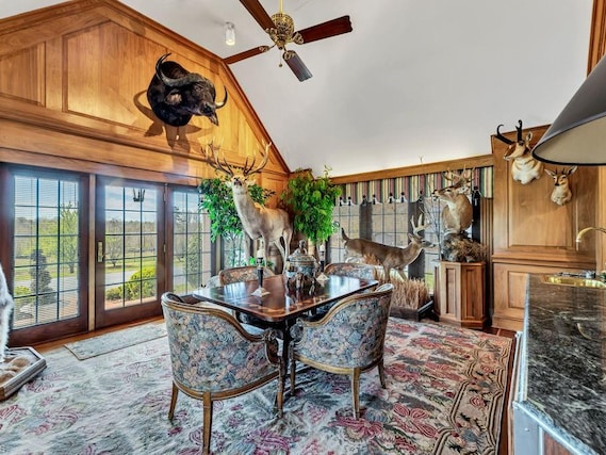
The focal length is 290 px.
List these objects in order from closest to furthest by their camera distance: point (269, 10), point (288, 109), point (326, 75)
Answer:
point (269, 10), point (326, 75), point (288, 109)

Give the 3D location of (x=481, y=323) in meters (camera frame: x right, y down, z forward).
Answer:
(2.47, 1.33, 4.10)

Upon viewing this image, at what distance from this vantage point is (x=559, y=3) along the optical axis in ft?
9.40

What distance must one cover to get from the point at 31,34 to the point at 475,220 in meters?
6.21

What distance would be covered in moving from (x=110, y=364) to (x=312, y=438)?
87.1 inches

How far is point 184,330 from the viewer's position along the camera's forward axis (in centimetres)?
173

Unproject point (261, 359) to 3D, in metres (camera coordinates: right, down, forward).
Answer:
(-0.28, 0.87, 1.93)

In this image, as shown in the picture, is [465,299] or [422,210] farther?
[422,210]

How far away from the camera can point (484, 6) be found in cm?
307

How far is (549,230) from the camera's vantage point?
384cm

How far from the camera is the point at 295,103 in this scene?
16.8 ft

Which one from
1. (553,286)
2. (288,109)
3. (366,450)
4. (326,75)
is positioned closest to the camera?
(366,450)

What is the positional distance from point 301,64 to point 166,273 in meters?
3.49

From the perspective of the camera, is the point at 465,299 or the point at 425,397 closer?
the point at 425,397

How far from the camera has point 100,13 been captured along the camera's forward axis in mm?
3685

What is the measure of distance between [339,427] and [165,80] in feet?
14.2

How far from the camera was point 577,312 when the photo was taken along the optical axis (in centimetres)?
143

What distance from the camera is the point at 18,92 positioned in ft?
10.2

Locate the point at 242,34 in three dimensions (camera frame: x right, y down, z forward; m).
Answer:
(-0.90, -2.83, 4.29)

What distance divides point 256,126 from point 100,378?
469cm

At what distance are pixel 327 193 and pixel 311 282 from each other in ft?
10.5

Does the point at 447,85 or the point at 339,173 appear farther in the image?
the point at 339,173

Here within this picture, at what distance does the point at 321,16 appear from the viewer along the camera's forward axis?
3.71 meters
